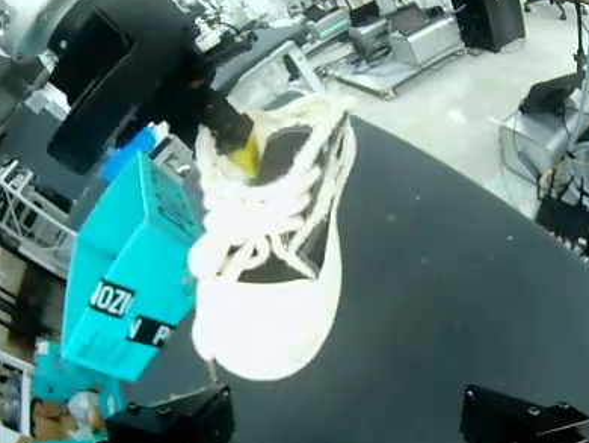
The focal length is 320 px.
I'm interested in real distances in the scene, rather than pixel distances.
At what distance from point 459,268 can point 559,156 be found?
0.86 metres

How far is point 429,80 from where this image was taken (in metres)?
1.72

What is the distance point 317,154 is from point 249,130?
0.07 metres

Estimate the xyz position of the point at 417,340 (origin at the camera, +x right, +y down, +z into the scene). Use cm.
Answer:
(11.8, 11.3, 27.6)

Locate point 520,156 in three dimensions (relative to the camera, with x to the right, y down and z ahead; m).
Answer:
(0.749, -0.262, 0.884)

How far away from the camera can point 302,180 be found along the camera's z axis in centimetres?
18.3

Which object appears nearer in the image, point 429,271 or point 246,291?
point 246,291

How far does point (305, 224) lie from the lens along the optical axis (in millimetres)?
186

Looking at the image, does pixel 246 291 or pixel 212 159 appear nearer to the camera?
pixel 246 291

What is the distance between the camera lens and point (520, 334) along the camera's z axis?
222mm

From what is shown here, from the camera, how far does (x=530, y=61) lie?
140.7 cm

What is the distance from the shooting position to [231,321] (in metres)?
0.18

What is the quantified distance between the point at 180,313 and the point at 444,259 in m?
0.41

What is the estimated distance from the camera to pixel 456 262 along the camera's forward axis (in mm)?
299

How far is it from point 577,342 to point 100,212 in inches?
36.47

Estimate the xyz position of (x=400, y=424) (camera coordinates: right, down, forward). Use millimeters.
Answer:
(93, 183, 236)

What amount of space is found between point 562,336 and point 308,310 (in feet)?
0.76

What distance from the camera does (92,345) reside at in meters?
0.42

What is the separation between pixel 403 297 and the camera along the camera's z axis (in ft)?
1.02

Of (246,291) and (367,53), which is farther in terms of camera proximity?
(367,53)

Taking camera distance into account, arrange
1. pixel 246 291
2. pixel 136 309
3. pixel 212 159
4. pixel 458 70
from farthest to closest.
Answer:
pixel 458 70
pixel 136 309
pixel 212 159
pixel 246 291

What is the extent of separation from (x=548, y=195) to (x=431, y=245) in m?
0.87

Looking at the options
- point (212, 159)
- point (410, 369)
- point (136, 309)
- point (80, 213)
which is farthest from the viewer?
point (80, 213)
